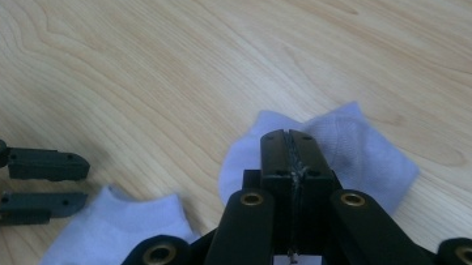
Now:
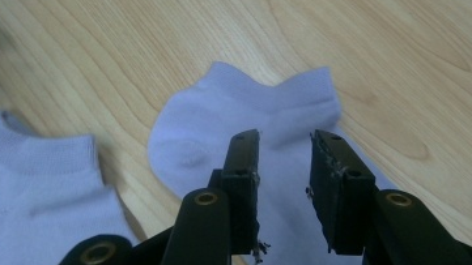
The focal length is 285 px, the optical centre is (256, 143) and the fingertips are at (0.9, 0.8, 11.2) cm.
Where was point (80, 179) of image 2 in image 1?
[174, 230]
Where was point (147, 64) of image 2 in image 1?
[205, 128]
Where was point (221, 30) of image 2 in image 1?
[258, 88]
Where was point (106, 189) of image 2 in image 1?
[194, 234]
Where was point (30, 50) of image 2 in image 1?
[118, 134]
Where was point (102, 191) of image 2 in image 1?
[191, 236]
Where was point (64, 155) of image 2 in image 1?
[159, 213]
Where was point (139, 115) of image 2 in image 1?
[206, 170]
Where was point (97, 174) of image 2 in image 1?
[186, 223]
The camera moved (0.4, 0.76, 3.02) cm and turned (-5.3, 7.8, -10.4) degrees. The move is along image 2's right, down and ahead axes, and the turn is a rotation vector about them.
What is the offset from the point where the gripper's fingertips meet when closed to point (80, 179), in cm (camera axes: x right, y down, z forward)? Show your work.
In image 1: (174, 230)
Lens distortion: small
Corrected for the turn = (174, 230) rotated by (5.3, -7.8, 10.4) degrees = (120, 186)
Disparity in x = 120 - 80 = 40 px
Pixels from centre = 120 - 256 = -136 px
Depth = (focal length · move right - pixels from centre · move ahead) / disparity = (285 · 0.4 - (-136) · 3.02) / 40 = (114 - (-410.72)) / 40 = 524.72 / 40 = 13.1 cm
Right of the camera = (x - centre x) · depth / focal length = (80 - 256) · 13.1 / 285 = -8.1 cm
Down from the camera = (y - centre y) · depth / focal length = (179 - 143) · 13.1 / 285 = 1.7 cm
Offset = (right, down, depth) - fingertips = (-8.1, 1.7, 13.1) - (0.9, 0.8, 11.2) = (-9.0, 0.9, 1.9) cm
Between the fingers? no
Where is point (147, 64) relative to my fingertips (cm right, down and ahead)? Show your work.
In image 1: (205, 128)
Lens distortion: small
Corrected for the turn = (205, 128) rotated by (5.3, -7.8, 10.4) degrees = (169, 87)
Disparity in y = 87 - 64 = 23 px
Pixels from centre = 87 - 143 = -56 px
Depth = (focal length · move down - pixels from centre · move ahead) / disparity = (285 · 0.76 - (-56) · 3.02) / 23 = (216.6 - (-169.12)) / 23 = 385.72 / 23 = 16.8 cm
Right of the camera = (x - centre x) · depth / focal length = (147 - 256) · 16.8 / 285 = -6.4 cm
Down from the camera = (y - centre y) · depth / focal length = (64 - 143) · 16.8 / 285 = -4.7 cm
Offset = (right, down, depth) - fingertips = (-6.4, -4.7, 16.8) - (0.9, 0.8, 11.2) = (-7.3, -5.5, 5.6) cm
Between the fingers? no
